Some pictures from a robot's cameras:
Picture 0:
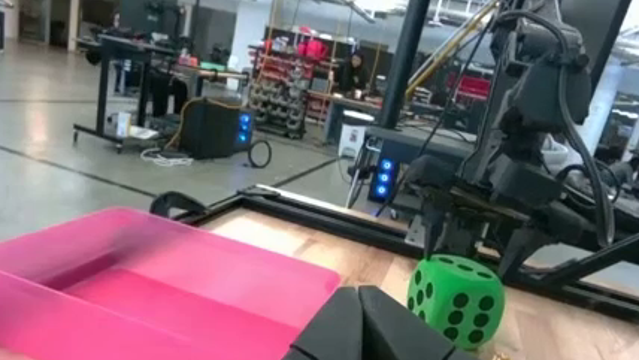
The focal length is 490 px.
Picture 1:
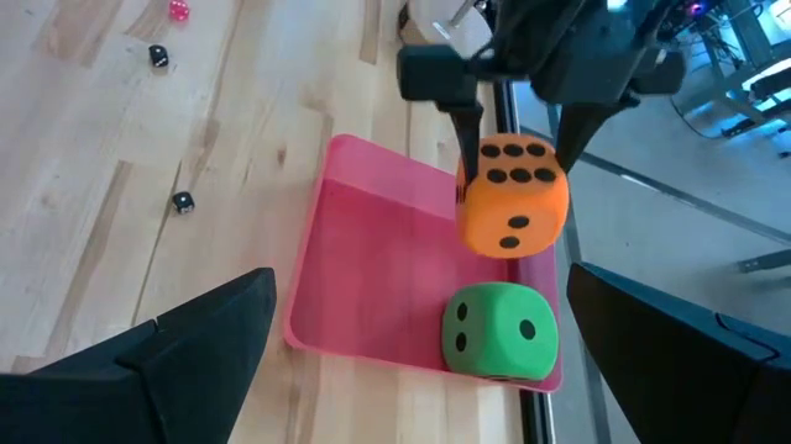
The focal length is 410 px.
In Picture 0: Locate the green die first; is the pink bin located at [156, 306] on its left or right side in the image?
Left.
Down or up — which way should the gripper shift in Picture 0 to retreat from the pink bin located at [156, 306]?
Up.
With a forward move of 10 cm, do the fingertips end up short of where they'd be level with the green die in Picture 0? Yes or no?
Yes.
